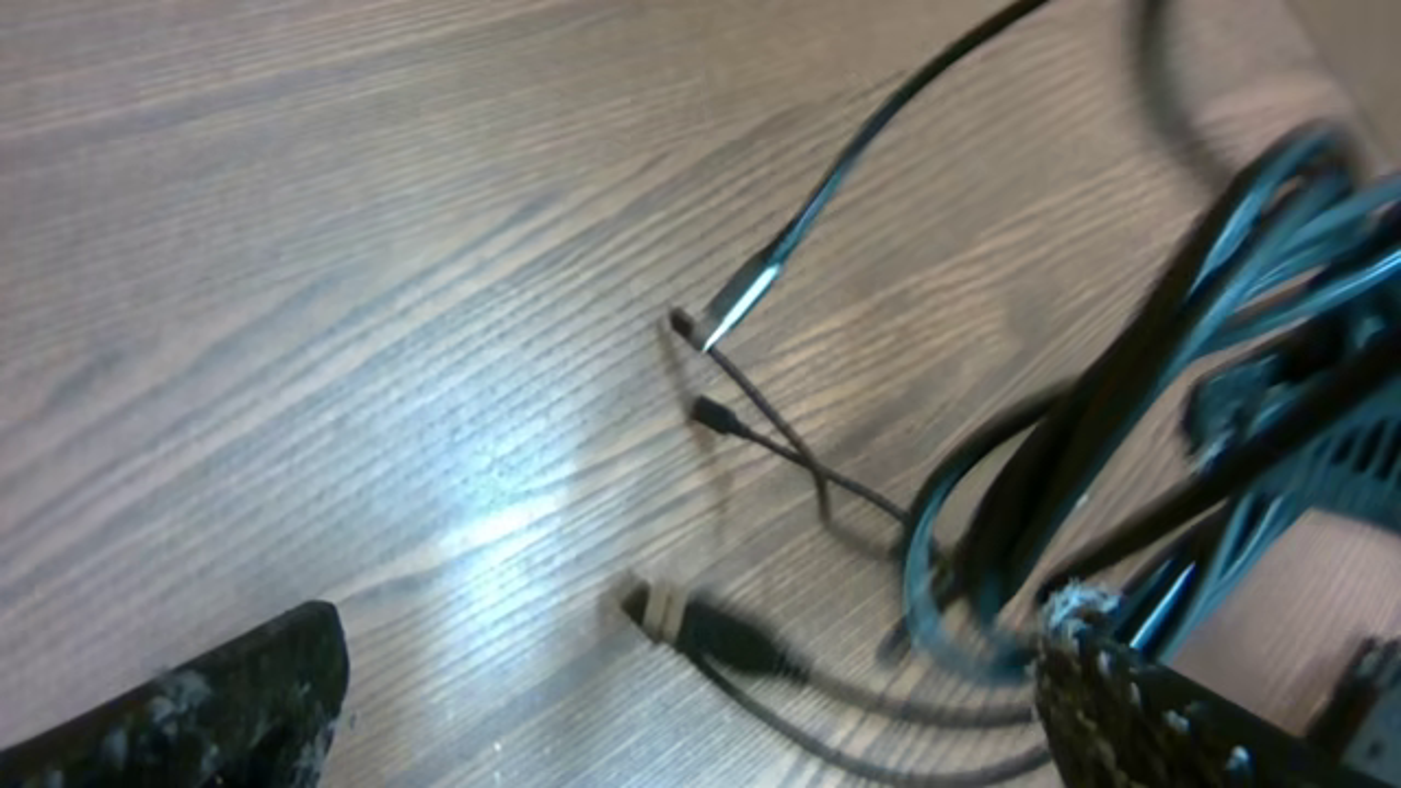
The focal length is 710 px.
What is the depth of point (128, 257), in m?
0.274
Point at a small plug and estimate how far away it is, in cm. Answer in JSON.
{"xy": [684, 622], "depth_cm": 31.6}
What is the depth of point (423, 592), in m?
0.282
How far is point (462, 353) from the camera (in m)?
0.311
